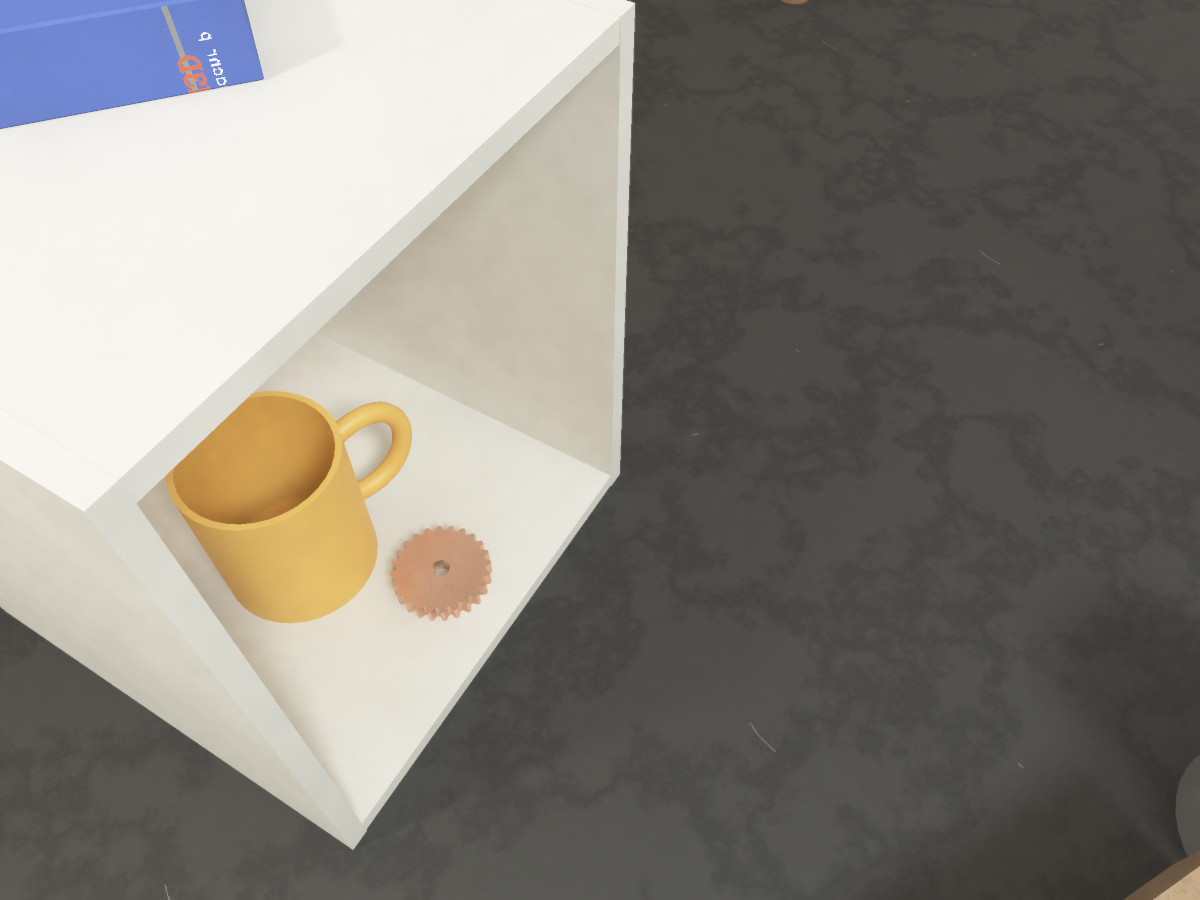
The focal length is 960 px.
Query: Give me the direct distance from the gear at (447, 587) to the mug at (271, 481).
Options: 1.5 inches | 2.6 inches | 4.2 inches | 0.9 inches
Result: 4.2 inches
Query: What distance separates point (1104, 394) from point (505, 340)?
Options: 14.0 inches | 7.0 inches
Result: 14.0 inches
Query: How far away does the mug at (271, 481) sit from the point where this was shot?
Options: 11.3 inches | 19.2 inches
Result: 19.2 inches
